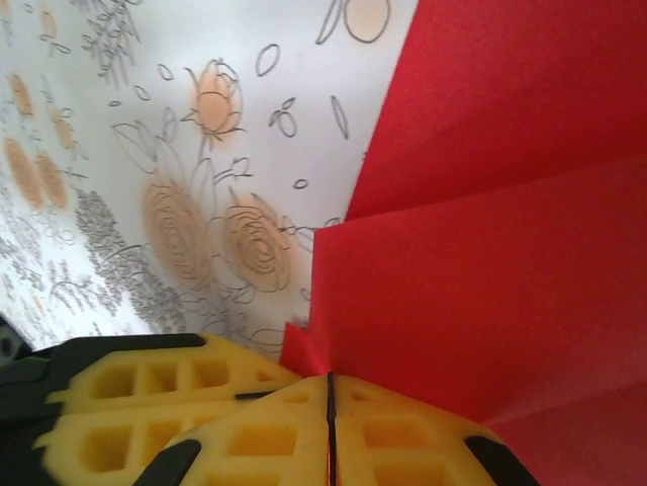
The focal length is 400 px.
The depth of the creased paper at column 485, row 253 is 6.6 cm.
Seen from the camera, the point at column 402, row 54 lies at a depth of 6.6 cm.
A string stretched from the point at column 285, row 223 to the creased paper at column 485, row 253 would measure 5.0 cm.
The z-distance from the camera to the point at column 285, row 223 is 9.9 cm.
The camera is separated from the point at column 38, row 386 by 9.6 cm.
